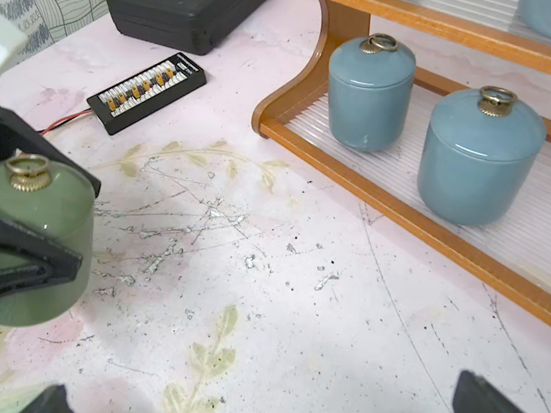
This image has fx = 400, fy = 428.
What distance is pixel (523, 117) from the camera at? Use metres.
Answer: 0.278 m
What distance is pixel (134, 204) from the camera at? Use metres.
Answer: 0.401 m
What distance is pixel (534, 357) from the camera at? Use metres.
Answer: 0.285 m
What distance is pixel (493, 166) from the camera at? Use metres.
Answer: 0.275 m
